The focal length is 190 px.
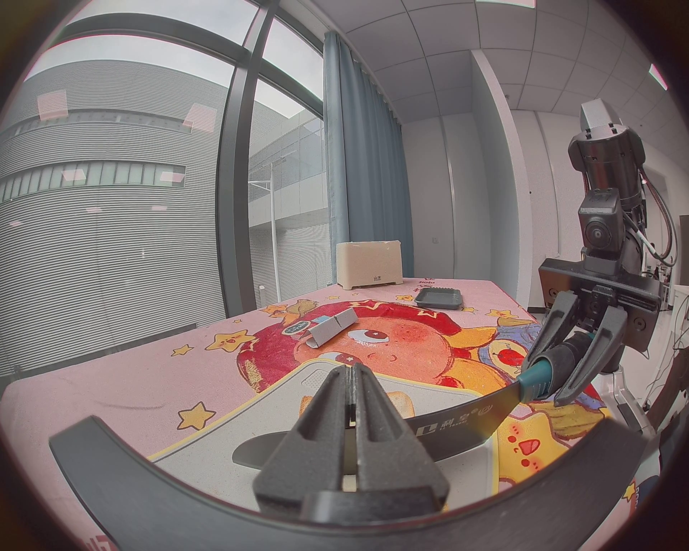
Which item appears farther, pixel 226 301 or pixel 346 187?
pixel 346 187

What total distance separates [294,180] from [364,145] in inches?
20.48

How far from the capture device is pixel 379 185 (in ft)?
5.356

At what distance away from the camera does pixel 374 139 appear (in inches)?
59.82

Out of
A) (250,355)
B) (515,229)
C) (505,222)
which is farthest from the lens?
(505,222)

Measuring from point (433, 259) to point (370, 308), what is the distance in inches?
103.75

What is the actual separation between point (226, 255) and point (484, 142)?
3.139 meters

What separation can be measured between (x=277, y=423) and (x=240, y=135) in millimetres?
903

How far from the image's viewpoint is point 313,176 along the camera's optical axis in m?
1.144

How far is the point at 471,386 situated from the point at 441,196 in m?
2.955

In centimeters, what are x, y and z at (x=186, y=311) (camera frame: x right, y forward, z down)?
(-62.2, 60.3, 14.3)

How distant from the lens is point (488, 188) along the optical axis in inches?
81.62

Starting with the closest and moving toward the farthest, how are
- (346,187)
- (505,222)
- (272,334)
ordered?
(272,334), (346,187), (505,222)

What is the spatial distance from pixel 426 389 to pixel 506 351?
139 millimetres

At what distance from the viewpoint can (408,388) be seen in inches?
6.26

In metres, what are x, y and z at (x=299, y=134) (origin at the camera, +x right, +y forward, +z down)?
(-0.288, 1.020, -0.904)

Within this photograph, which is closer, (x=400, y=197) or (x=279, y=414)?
(x=279, y=414)

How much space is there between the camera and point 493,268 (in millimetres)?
2106

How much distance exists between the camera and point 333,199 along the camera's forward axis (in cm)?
106.7

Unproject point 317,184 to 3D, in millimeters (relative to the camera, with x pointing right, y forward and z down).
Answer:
(-181, 1188, -605)

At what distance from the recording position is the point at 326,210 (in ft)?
4.142

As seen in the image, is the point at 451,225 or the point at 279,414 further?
the point at 451,225

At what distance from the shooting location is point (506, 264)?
164.4 centimetres
